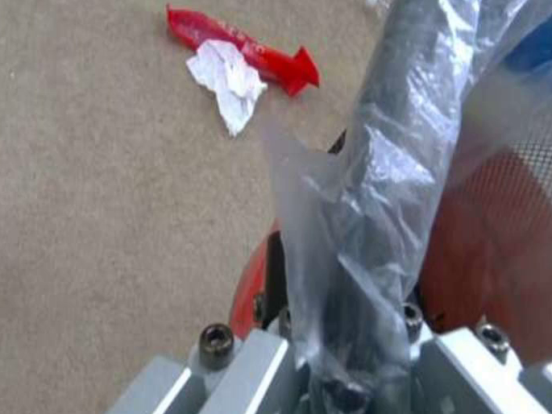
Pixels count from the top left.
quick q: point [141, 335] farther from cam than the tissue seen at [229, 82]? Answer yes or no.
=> No.
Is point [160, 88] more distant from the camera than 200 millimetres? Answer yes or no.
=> Yes.
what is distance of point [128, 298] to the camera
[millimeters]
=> 407 millimetres.
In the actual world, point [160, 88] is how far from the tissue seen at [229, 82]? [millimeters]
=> 94 millimetres.
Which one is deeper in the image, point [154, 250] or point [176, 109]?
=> Point [176, 109].
